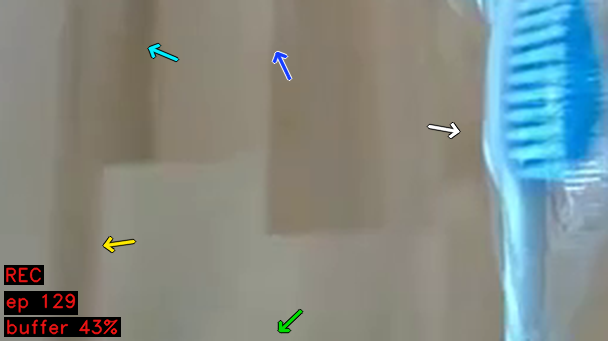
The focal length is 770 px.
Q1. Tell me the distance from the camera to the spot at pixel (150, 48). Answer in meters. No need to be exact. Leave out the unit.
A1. 0.22

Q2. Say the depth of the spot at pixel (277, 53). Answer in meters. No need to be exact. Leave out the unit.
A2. 0.21

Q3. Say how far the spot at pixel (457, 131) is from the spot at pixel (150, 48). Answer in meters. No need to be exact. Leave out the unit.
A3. 0.08

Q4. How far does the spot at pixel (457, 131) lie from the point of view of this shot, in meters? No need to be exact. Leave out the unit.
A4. 0.19

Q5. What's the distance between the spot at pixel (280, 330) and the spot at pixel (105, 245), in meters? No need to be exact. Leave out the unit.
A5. 0.05

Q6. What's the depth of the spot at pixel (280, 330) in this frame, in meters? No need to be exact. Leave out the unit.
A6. 0.18

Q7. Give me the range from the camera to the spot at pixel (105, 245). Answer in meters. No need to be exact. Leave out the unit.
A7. 0.20

